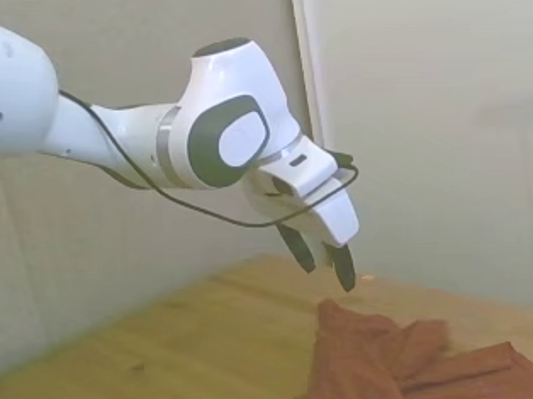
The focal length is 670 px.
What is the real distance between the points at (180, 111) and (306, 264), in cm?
32.6
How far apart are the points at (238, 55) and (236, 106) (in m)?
0.061
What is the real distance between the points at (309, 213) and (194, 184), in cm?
15.2
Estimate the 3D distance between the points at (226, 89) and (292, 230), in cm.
26.2
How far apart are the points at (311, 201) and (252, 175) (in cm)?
8.4
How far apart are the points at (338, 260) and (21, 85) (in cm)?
43.8
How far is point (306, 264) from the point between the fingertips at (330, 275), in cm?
4.2
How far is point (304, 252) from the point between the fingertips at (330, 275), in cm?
4.9
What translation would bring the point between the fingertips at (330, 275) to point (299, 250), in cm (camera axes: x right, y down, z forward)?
-4.2, -3.4, 0.9
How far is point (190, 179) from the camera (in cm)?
68.5
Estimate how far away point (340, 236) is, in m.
0.774
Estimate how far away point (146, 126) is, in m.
0.704
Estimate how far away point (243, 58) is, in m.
0.719
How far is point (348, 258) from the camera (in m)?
0.850
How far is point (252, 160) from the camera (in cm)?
70.4
